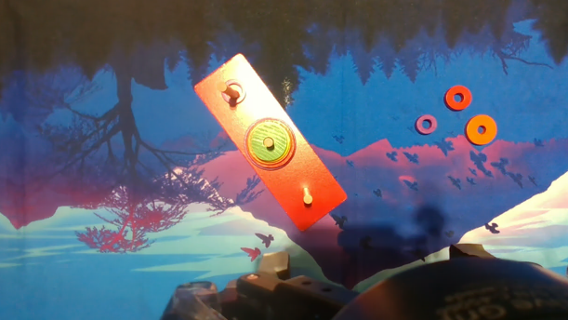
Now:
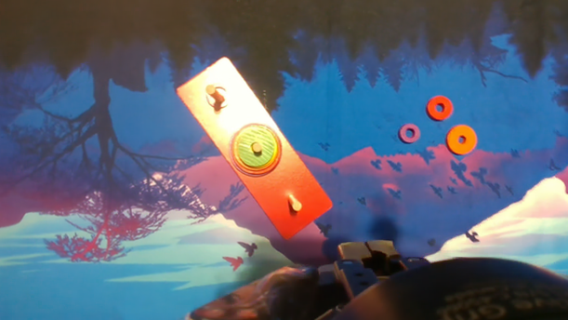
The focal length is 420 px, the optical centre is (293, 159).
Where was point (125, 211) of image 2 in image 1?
[149, 204]
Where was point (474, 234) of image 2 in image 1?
[494, 226]
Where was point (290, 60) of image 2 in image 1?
[304, 54]
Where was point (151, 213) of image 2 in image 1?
[172, 206]
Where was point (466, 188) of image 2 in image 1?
[486, 179]
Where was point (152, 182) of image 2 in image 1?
[173, 177]
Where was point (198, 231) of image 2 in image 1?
[217, 223]
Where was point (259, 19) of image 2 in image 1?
[273, 14]
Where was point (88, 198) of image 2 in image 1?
[114, 192]
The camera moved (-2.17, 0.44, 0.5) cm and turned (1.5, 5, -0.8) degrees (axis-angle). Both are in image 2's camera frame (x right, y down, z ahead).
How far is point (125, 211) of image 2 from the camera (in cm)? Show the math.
Same point in image 1: (149, 204)
Lens distortion: small
With the camera's turn undone = (149, 204) rotated by (-1.5, -5, 0.8) degrees = (105, 215)
Shift in x = 105 - 125 = -20 px
Pixels from centre = 105 - 293 = -188 px
Depth = (focal length * move right - pixels from centre * move ahead) / shift = (420 * (-2.17) - (-188) * 0.5) / (-20) = (-911.4 - (-94)) / (-20) = -817.4 / (-20) = 40.9 cm
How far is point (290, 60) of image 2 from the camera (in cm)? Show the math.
Same point in image 1: (304, 54)
Lens distortion: small
With the camera's turn undone = (304, 54) rotated by (-1.5, -5, 0.8) degrees = (269, 65)
Shift in x = 269 - 290 = -21 px
Pixels from centre = 269 - 293 = -24 px
Depth = (focal length * move right - pixels from centre * move ahead) / shift = (420 * (-2.17) - (-24) * 0.5) / (-21) = (-911.4 - (-12)) / (-21) = -899.4 / (-21) = 42.8 cm
